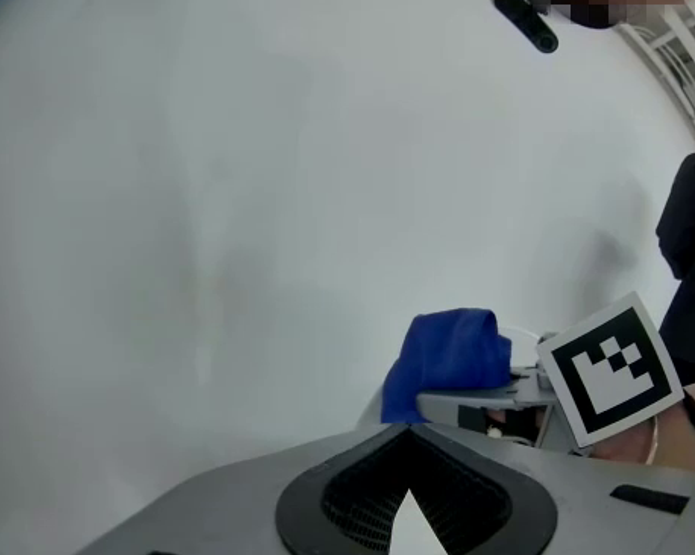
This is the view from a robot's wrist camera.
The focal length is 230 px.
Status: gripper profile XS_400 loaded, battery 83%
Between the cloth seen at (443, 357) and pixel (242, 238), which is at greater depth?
pixel (242, 238)
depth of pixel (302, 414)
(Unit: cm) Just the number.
56.9
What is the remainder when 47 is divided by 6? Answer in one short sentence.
The remainder is 5.
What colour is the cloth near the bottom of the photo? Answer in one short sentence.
The cloth is blue.
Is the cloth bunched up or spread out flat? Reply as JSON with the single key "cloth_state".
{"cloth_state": "bunched up"}
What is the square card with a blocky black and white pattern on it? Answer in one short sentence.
It is a printed fiducial marker, the kind used for camera tracking.
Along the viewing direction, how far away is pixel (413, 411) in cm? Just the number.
18.1
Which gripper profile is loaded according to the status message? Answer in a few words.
Profile XS_400
